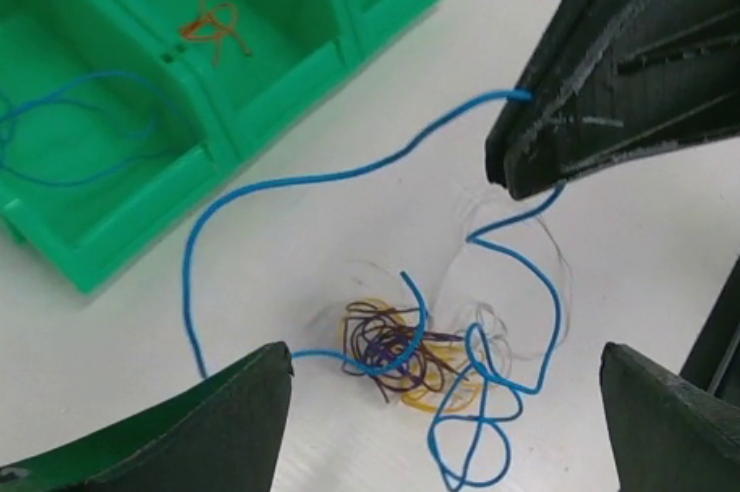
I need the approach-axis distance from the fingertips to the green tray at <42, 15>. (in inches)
11.4
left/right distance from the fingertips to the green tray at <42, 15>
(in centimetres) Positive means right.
-24.9
